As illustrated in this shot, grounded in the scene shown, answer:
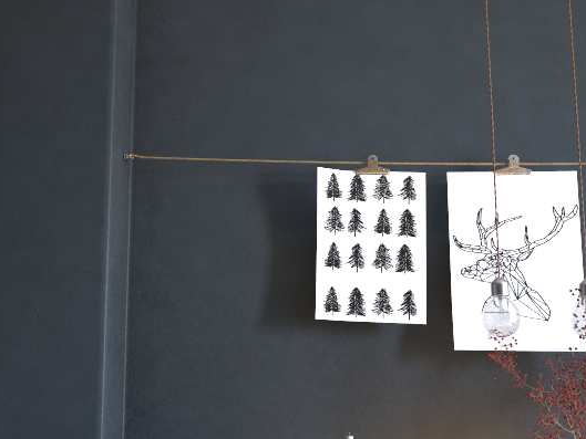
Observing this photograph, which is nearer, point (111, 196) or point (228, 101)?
point (111, 196)

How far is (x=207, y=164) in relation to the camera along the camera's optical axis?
3.78 metres

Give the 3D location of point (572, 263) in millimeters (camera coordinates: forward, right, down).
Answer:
(3538, 979, 156)

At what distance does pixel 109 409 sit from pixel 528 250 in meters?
1.59

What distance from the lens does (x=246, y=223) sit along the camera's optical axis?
373 cm

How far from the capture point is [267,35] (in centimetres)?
386

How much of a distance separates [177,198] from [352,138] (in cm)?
71

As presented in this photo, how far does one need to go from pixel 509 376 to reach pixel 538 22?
1.35 metres

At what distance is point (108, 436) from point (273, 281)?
0.83 meters

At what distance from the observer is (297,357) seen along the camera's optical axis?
3621 millimetres

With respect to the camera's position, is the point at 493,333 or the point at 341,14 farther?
the point at 341,14

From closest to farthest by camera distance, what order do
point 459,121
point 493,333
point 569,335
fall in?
1. point 493,333
2. point 569,335
3. point 459,121

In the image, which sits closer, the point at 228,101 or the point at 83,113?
the point at 83,113

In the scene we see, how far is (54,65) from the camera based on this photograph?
11.7 ft

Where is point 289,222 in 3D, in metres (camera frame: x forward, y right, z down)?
(3.72, -0.01, 0.01)

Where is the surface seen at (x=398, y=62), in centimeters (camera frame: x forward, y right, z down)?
(381, 40, -61)

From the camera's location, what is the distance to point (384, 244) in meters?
3.59

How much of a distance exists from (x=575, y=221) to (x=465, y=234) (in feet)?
1.26

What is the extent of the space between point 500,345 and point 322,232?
0.73 m

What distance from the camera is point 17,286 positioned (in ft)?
11.2

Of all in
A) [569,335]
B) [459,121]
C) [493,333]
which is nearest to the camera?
[493,333]

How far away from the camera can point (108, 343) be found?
3.40 m

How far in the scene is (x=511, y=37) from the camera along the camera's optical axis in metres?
3.81
